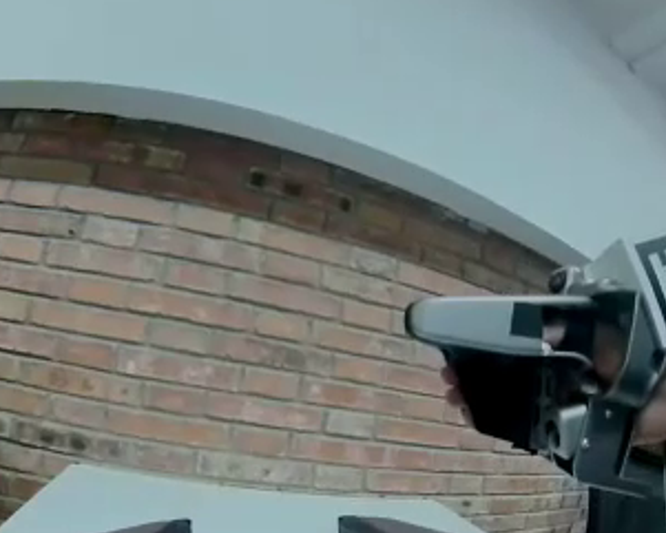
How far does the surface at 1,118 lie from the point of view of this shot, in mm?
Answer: 529 mm from the camera.
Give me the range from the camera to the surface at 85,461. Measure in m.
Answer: Maybe 0.436 m.
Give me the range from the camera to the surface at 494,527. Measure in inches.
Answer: The surface at 494,527 sits about 28.5 in away.
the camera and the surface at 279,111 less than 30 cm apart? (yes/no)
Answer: No
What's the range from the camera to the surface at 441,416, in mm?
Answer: About 727 mm from the camera.
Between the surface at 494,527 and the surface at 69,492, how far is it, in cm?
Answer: 104.2 cm or so.
